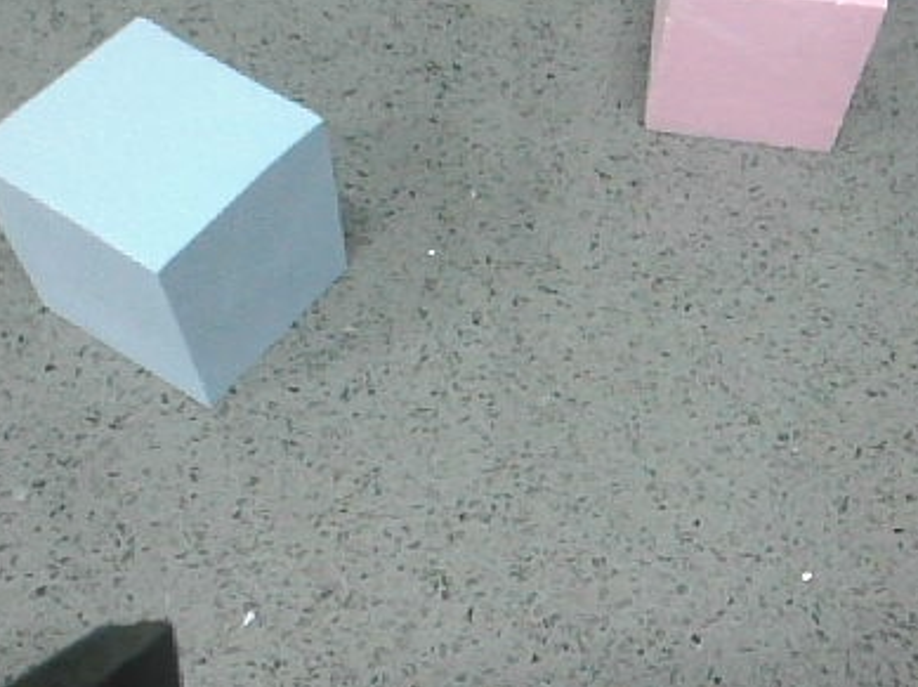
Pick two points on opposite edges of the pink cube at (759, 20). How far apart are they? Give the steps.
Physical span: about 6.4 cm
Opposite edges: (657, 8), (875, 34)
Span in pixels = sqrt((875 - 657)^2 + (34 - 8)^2) = 220 px
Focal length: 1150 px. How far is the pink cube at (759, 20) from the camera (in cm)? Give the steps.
Distance from the camera = focal length * physical span / span in pixels = 1150 * 6.4 / 220 = 33.5 cm
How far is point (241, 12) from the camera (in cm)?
39.0
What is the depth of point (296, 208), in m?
0.301
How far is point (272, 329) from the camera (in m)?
0.322
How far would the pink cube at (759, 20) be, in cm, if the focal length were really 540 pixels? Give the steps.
Distance from the camera = focal length * physical span / span in pixels = 540 * 6.4 / 220 = 15.7 cm
